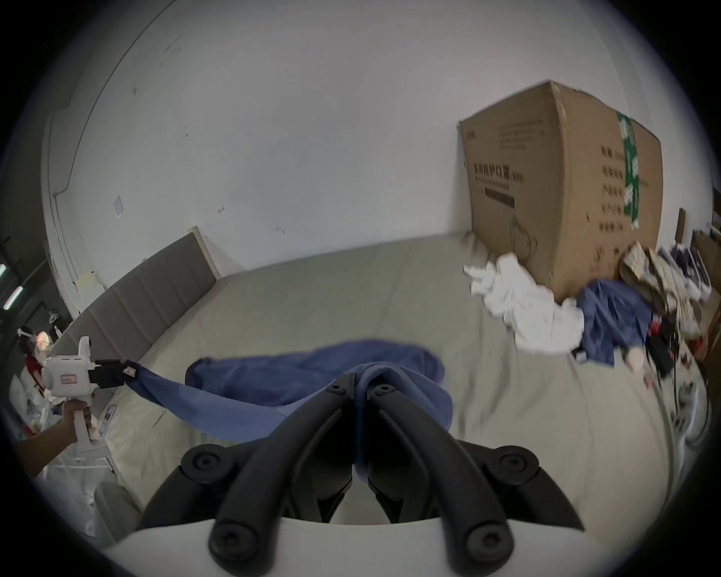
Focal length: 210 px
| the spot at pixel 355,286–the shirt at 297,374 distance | 346 millimeters. |
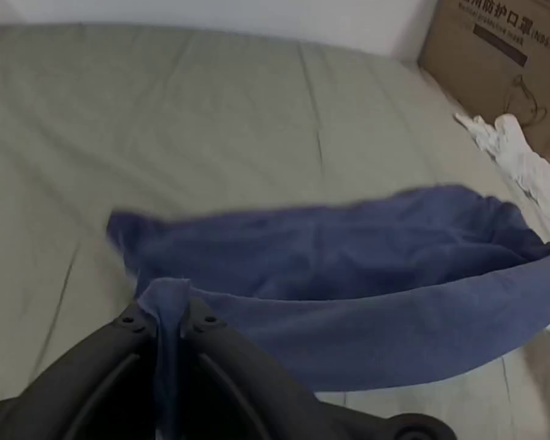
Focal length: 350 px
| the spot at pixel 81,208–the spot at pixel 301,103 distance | 439 millimeters. |
